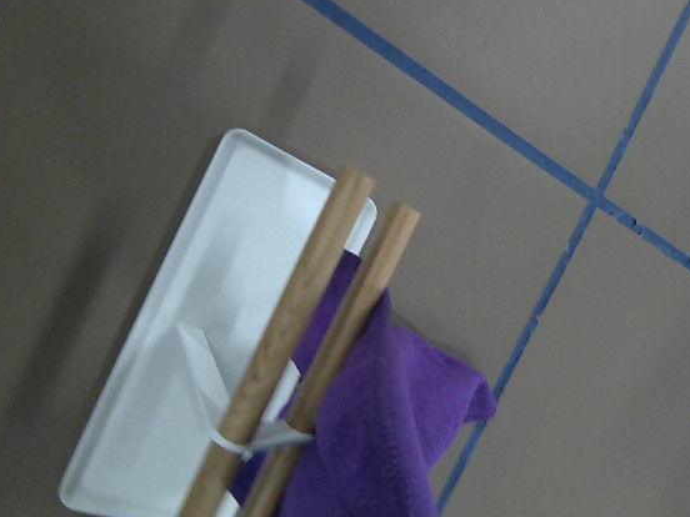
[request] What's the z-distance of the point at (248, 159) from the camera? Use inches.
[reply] approximately 13.8 in
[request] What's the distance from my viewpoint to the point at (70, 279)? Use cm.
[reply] approximately 33.5 cm
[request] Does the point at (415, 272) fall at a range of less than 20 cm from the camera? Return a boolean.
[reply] false
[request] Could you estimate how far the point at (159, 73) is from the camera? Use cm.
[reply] approximately 32.6 cm
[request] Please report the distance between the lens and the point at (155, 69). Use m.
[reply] approximately 0.325 m
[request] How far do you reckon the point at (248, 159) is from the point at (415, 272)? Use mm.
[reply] approximately 142 mm
